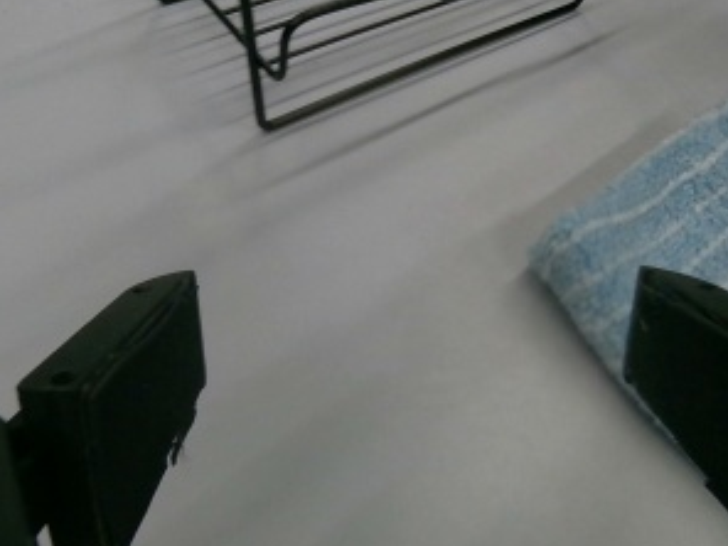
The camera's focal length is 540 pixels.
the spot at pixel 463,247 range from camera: 20.0 cm.
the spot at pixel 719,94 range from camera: 26.1 cm.
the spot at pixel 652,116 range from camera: 24.8 cm.
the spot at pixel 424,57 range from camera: 25.5 cm.
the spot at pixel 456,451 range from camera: 16.0 cm.
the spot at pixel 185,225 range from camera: 19.4 cm.
